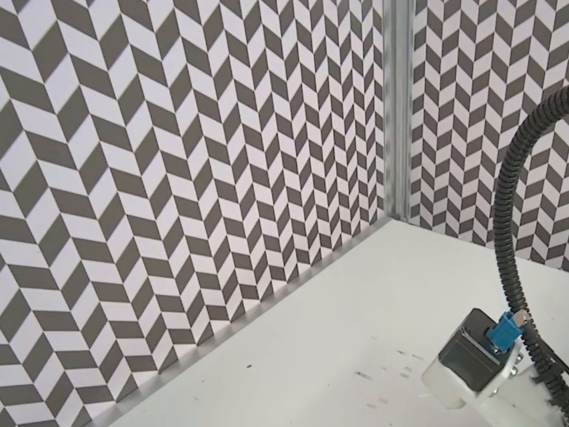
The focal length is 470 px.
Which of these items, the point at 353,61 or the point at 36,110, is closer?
the point at 36,110

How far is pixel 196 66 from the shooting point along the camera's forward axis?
47.7cm

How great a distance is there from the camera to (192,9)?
0.466 metres

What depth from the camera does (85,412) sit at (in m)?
0.457

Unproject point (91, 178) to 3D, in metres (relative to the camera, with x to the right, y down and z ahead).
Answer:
(-0.147, -0.019, 0.428)

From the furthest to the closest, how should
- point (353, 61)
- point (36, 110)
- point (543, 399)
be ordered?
point (353, 61), point (36, 110), point (543, 399)

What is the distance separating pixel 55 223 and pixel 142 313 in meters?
0.112

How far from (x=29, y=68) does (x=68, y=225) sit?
104 mm

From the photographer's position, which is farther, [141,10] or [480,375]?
[141,10]

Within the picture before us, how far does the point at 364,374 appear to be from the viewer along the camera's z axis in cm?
45.5

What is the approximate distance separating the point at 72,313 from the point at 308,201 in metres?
0.298

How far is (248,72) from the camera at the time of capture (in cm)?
51.9

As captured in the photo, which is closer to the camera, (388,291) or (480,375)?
(480,375)

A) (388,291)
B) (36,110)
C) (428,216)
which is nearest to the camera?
(36,110)

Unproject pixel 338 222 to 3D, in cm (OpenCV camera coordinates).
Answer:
(8.2, 1.6, 67.9)

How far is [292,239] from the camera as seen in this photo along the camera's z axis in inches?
24.22

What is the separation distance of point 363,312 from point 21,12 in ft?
1.253

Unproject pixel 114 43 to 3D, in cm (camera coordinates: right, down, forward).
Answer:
(-12.1, -11.3, 42.5)

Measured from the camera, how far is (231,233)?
0.543 m

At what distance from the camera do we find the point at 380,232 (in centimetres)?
71.0

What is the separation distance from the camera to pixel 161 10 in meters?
0.446

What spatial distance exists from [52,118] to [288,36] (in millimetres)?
251

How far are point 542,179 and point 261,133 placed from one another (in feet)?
1.235
